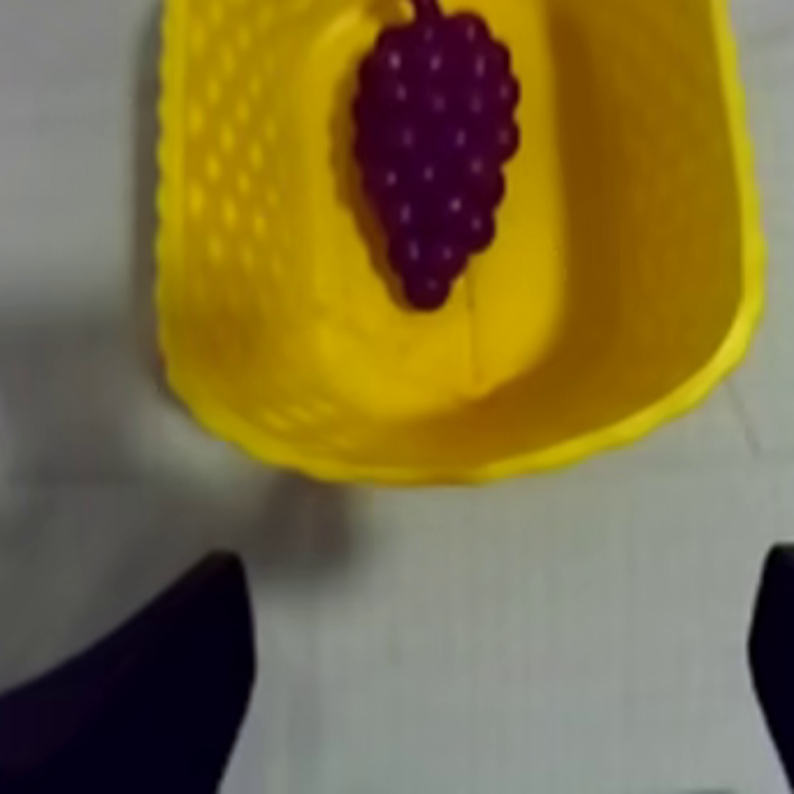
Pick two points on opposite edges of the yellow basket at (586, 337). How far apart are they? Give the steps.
Physical size ≈ 18.5 cm
Edges: (161, 201), (755, 201)
Size in the image = 755 - 161 = 594 px
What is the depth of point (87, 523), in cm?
36.5
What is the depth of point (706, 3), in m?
0.27
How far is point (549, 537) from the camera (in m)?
0.37
